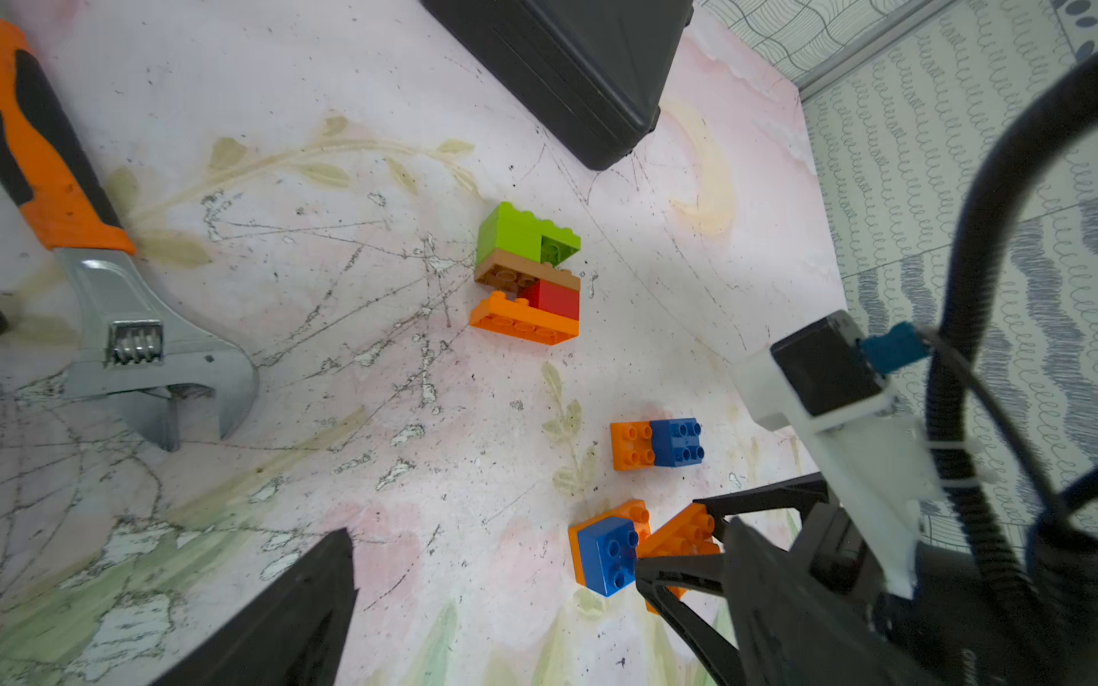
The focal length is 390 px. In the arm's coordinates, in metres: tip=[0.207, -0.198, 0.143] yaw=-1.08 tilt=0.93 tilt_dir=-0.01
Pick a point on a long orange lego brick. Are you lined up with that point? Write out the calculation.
Long orange lego brick: pixel (505, 318)
Spot straight below the gripper: (404, 506)
Offset right in the image ≈ 0.039 m
Offset up in the image ≈ 0.096 m
Image right, in the arm's axes = (cos(yaw), sin(yaw)) = (cos(-1.08), sin(-1.08)) = (0.471, -0.882)
Image up, in the arm's axes = (-sin(yaw), cos(yaw)) = (0.882, 0.471)
Move = offset right · image right + offset up · image up = 0.039 · (0.471, -0.882) + 0.096 · (0.882, 0.471) = (0.103, 0.011) m
New position = tip + move = (0.207, -0.198) + (0.103, 0.011) = (0.310, -0.187) m
Length of the move = √(0.103² + 0.011²) = 0.104 m
Lined up (within 0.02 m)? 0.104 ≥ 0.02, so no
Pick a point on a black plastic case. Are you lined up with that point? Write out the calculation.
Black plastic case: pixel (581, 58)
Spot straight below the gripper: (404, 506)
Offset right in the image ≈ 0.072 m
Offset up in the image ≈ 0.266 m
Image right, in the arm's axes = (cos(yaw), sin(yaw)) = (cos(-1.08), sin(-1.08)) = (0.471, -0.882)
Image up, in the arm's axes = (-sin(yaw), cos(yaw)) = (0.882, 0.471)
Move = offset right · image right + offset up · image up = 0.072 · (0.471, -0.882) + 0.266 · (0.882, 0.471) = (0.269, 0.062) m
New position = tip + move = (0.207, -0.198) + (0.269, 0.062) = (0.476, -0.136) m
Length of the move = √(0.269² + 0.062²) = 0.276 m
Lined up (within 0.02 m)? 0.276 ≥ 0.02, so no
